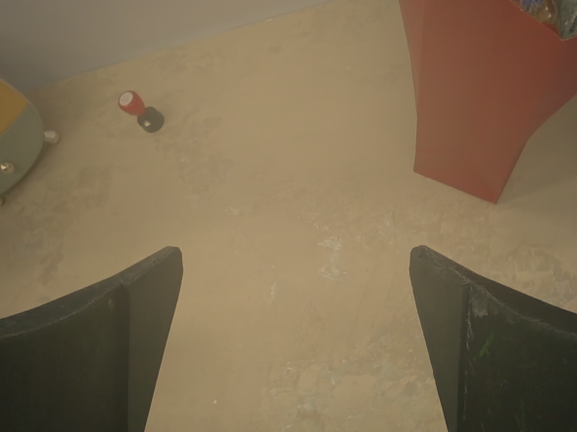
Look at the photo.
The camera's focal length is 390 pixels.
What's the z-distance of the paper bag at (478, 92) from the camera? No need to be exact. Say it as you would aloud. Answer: three hundred thirty-seven millimetres
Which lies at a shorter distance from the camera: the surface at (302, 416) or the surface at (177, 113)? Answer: the surface at (302, 416)
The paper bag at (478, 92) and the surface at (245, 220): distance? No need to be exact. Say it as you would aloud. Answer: three hundred forty-eight millimetres
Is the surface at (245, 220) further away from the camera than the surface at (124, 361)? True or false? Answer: true
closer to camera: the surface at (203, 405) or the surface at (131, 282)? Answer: the surface at (131, 282)
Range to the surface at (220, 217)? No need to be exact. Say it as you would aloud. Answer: five hundred eighty millimetres
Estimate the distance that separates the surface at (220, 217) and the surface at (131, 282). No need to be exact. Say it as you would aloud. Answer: four hundred seventy-seven millimetres
